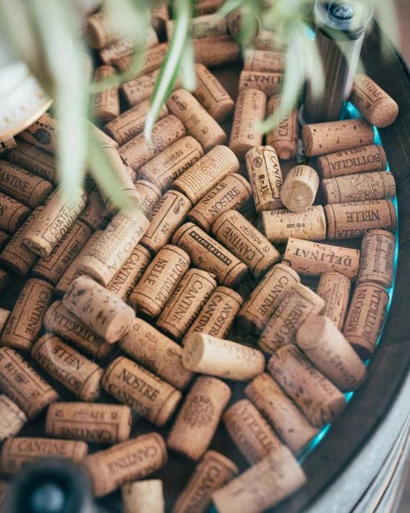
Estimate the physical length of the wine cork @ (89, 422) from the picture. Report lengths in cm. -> 4.2cm
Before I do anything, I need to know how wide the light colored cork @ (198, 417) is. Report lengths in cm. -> 2.1cm
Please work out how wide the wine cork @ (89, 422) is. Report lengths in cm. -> 1.9cm
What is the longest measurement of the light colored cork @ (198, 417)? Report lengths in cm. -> 4.1cm
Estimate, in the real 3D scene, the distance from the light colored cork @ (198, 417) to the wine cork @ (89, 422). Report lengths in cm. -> 5.5cm
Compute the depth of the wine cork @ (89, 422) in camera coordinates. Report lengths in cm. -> 37.6cm
